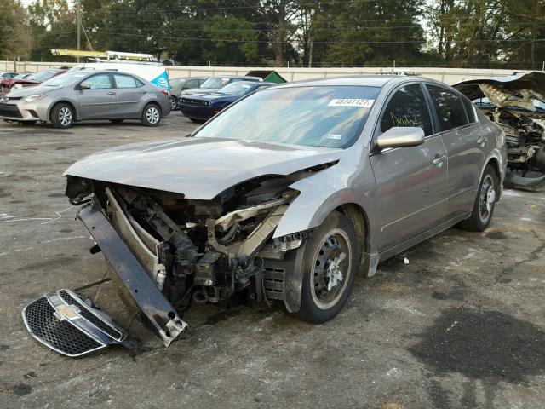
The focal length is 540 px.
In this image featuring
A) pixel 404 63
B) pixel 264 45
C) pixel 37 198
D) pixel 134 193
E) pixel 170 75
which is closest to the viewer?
pixel 134 193

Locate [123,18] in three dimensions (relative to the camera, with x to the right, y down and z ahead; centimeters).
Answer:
(-2107, -2639, 7644)

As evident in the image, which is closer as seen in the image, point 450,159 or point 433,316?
point 433,316

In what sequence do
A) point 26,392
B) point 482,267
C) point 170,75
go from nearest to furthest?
point 26,392, point 482,267, point 170,75

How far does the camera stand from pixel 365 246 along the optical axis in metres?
3.93

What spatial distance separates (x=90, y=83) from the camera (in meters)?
14.0

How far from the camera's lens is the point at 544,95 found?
8.74 meters

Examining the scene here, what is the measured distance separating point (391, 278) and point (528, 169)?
577 centimetres

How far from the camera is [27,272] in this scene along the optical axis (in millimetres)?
4316

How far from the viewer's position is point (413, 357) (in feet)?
10.5

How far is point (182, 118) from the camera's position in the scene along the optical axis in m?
19.8

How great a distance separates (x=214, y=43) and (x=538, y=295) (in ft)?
232

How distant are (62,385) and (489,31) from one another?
55572 millimetres

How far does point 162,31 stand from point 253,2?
13.3 meters

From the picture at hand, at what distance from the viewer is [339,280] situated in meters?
3.66

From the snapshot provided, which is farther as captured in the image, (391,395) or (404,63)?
(404,63)

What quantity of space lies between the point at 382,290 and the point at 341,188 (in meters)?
1.12

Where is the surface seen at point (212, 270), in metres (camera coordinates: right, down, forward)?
(-0.34, 0.37, 3.01)

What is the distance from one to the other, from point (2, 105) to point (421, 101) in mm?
11738

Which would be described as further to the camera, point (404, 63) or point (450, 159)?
point (404, 63)

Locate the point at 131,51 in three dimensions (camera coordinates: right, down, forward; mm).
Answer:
(-19936, -21623, 76250)

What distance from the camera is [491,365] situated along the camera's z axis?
3131 mm

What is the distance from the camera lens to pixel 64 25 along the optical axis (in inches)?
3120
